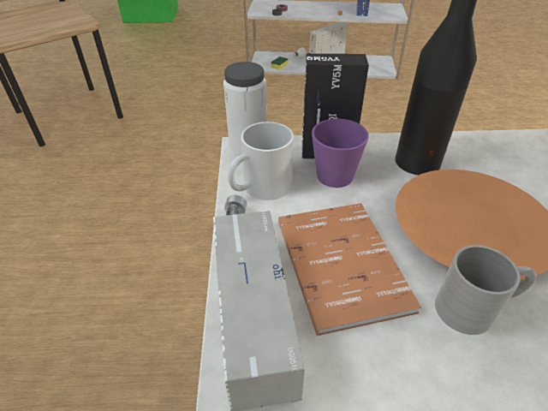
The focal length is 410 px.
Query: Next: depth of the jar located at (244,99) minus depth of the box located at (255,314). In centimeters, please. Tell me briefly.
Result: Looks like 23.0 cm.
Query: What's the spatial distance between the mug located at (473,301) and the jar located at (244,99)? In centimeters, please. Answer in a sentence.
Result: It comes to 42.1 cm.
Query: farther from camera: the mug located at (473,301) or the point at (423,107)? Answer in a sentence.
Result: The point at (423,107), it's more distant.
Query: Farther one, the point at (247,183) or the point at (446,287)? Answer in a sentence.
Result: The point at (247,183), it's more distant.
Query: what is the distance from camera to the point at (325,193) minus the distance to the point at (432,52)
In centimeters, please. Tell me briefly.
Result: 8.7 cm, approximately.
Query: hey which is further back, the point at (202,45) or the point at (313,105)
Answer in a sentence.
Result: The point at (202,45) is the more distant one.
